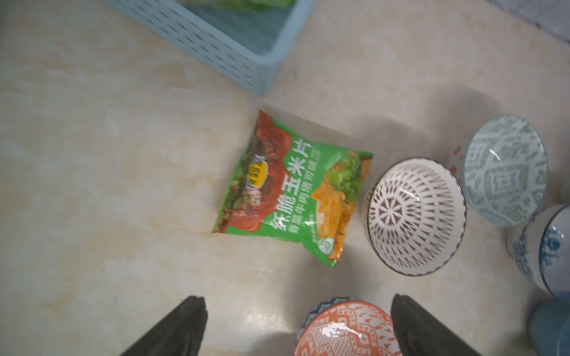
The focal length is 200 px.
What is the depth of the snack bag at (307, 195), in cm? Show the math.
Physical span ≈ 13.7 cm
Edges: (234, 170), (353, 212)
Span in pixels = √((353 - 234)² + (212 - 170)²) = 126 px
Distance from the camera = focal length × physical span / span in pixels = 200 × 13.7 / 126 = 21.7 cm
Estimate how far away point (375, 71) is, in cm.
26.0
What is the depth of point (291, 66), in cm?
24.1
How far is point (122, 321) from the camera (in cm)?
21.1
